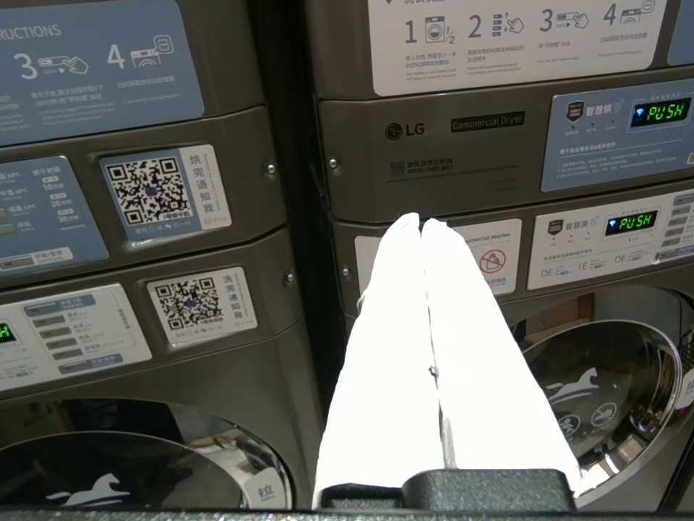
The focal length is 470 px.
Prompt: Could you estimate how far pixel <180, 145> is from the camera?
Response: about 44.0cm

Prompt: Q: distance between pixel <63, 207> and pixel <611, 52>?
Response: about 53.3cm

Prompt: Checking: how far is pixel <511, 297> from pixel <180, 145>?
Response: about 41.7cm

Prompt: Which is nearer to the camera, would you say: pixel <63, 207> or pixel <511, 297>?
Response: pixel <63, 207>

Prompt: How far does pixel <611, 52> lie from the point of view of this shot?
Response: about 44.4cm

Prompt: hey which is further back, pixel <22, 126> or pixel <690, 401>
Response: pixel <690, 401>

